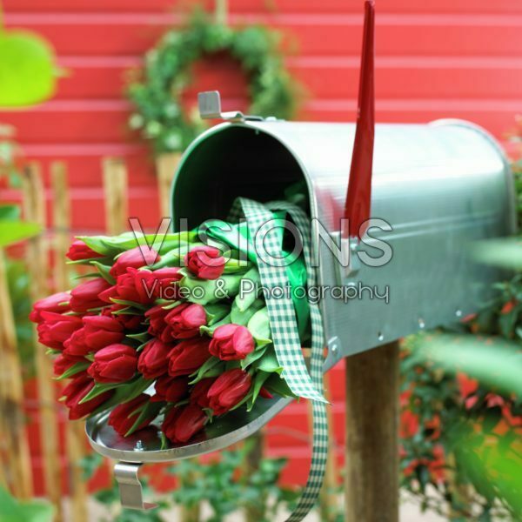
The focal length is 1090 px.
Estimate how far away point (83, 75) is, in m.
2.996
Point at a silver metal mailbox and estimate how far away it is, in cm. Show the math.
Location: (407, 197)
Endpoints: (87, 423), (494, 141)
Size in the image = √((494 − 87)² + (423 − 141)²) = 495 px
Real size ≈ 57.8 cm
Depth = focal length × real size ÷ size in the image = 1090 × 57.8 ÷ 495 = 127.3 cm
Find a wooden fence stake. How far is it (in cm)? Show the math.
Location: (41, 358)
Endpoints: (30, 163), (56, 520)
Size in the image = √((56 − 30)² + (520 − 163)²) = 358 px
Real size ≈ 73.3 cm
Depth = focal length × real size ÷ size in the image = 1090 × 73.3 ÷ 358 = 223.2 cm
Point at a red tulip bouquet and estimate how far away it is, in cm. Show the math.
Location: (158, 334)
Endpoints: (33, 313), (273, 355)
Size in the image = √((273 − 33)² + (355 − 313)²) = 244 px
Real size ≈ 23.1 cm
Depth = focal length × real size ÷ size in the image = 1090 × 23.1 ÷ 244 = 103.2 cm
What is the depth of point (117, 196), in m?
2.087
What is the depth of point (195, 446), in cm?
102.4
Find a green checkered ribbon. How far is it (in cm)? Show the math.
Location: (290, 331)
Endpoints: (269, 205), (313, 505)
Size in the image = √((313 − 269)² + (505 − 205)²) = 303 px
Real size ≈ 30.3 cm
Depth = focal length × real size ÷ size in the image = 1090 × 30.3 ÷ 303 = 109.0 cm
